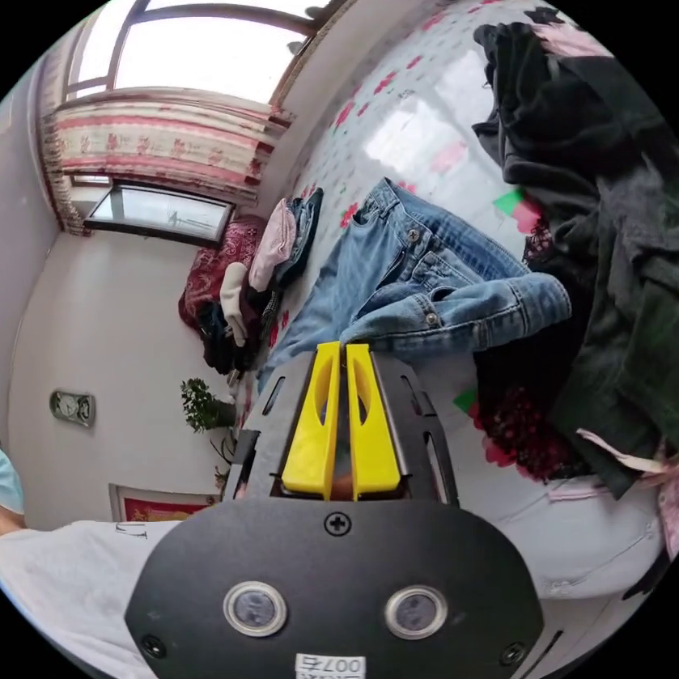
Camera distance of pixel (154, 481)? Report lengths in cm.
130 centimeters.
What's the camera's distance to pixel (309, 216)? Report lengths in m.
It's roughly 0.78 meters from the lens.
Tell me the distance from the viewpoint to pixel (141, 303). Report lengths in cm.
That's 152 centimeters.
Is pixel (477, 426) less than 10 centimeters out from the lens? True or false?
false
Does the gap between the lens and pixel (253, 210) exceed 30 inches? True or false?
true
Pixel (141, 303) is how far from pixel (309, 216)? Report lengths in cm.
Around 179 centimeters, point to point.
